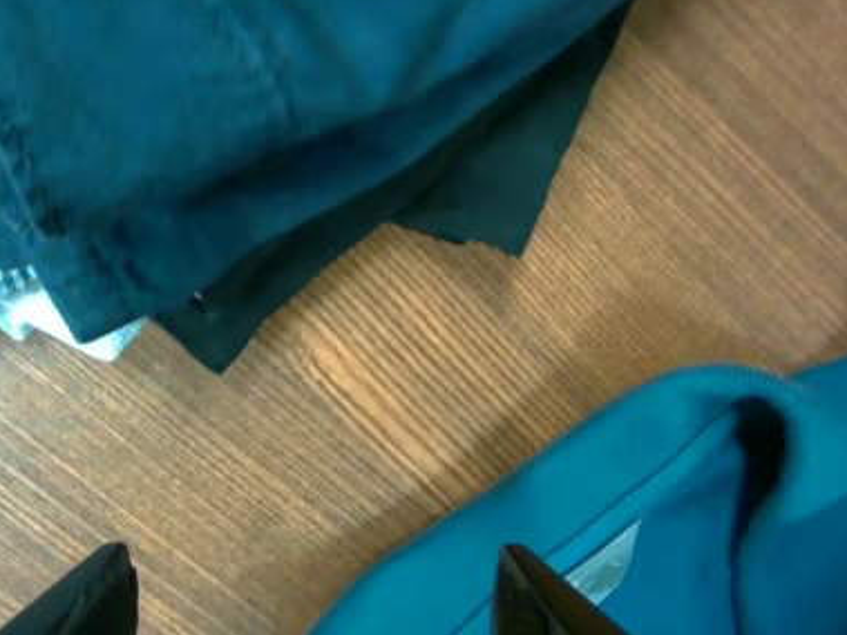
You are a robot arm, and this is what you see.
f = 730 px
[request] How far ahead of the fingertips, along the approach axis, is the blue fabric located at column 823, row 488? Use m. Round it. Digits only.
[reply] 0.08
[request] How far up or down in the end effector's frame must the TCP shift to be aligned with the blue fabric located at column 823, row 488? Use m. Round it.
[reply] down 0.05
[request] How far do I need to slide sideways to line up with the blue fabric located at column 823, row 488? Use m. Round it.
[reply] right 0.13
